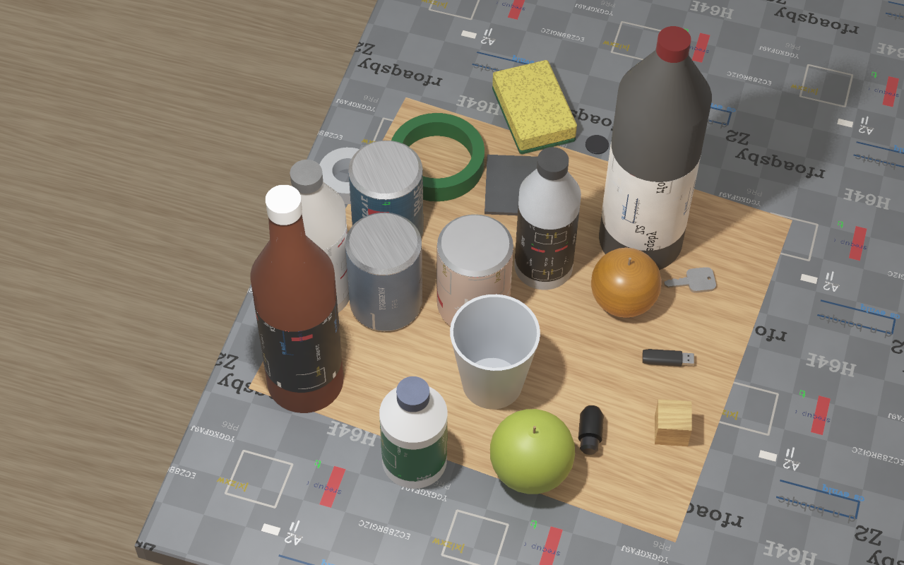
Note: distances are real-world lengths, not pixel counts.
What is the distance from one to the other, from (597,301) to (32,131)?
1.42m

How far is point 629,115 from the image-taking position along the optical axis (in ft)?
5.33

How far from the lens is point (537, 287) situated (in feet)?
5.88

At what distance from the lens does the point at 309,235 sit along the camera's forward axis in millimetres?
1655

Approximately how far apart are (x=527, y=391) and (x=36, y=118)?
4.715ft

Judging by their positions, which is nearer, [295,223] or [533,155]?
[295,223]

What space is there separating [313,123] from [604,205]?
3.907ft

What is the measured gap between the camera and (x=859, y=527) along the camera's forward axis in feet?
5.41

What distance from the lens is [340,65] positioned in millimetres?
2956

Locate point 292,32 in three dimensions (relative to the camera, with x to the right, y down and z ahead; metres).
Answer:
(-0.274, -0.429, 2.996)

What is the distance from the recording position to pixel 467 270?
167.6cm

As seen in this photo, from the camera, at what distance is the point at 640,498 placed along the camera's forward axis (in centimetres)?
166.4

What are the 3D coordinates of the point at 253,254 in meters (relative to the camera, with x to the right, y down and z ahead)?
(-0.310, -0.044, 2.739)

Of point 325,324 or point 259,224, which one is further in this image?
point 259,224

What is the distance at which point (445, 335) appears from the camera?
1.76m

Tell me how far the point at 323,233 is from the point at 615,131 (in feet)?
0.97

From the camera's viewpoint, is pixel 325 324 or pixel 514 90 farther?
pixel 514 90
